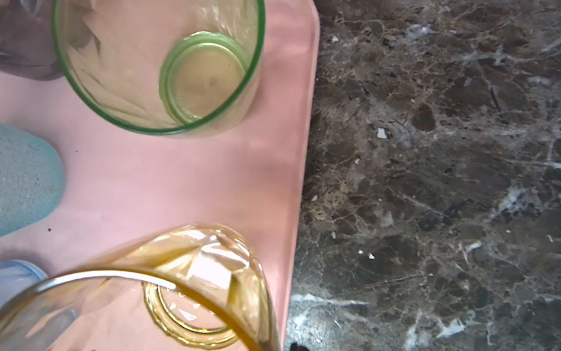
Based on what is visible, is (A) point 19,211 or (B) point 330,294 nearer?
(A) point 19,211

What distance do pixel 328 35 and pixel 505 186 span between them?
0.155 m

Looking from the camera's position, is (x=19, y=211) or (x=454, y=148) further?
(x=454, y=148)

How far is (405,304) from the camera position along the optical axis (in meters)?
0.218

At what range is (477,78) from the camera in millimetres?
219

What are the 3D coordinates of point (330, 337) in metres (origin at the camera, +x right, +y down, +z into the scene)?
(0.035, 0.105, 0.218)

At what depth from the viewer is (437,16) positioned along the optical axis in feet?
0.717

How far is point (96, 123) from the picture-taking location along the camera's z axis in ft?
0.707

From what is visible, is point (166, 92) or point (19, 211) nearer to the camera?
point (19, 211)

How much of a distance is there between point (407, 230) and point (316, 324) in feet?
0.287

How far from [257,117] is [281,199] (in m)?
0.055

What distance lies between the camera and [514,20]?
21.9cm

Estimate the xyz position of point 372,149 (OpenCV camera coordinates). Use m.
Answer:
(0.063, -0.016, 0.218)

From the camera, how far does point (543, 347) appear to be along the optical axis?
21.8 centimetres

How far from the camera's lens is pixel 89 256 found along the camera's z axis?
0.216 meters

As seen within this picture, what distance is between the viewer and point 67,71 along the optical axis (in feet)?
0.399

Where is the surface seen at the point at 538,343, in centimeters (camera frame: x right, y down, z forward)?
(17.8, 10.8, 21.8)

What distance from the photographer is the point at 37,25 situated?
0.564 feet

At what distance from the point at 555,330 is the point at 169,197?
0.279m

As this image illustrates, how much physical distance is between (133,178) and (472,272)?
0.791ft

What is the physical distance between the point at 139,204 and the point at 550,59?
0.295m
